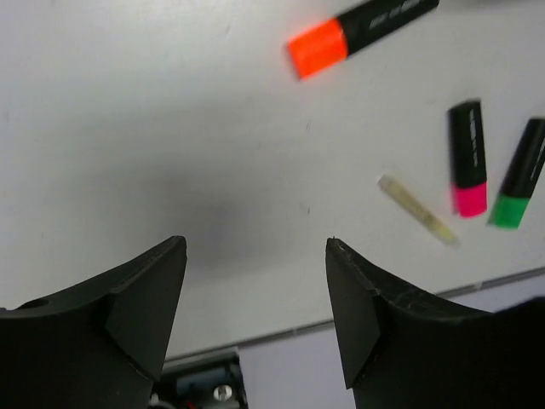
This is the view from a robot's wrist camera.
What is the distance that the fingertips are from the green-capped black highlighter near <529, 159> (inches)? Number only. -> 11.3
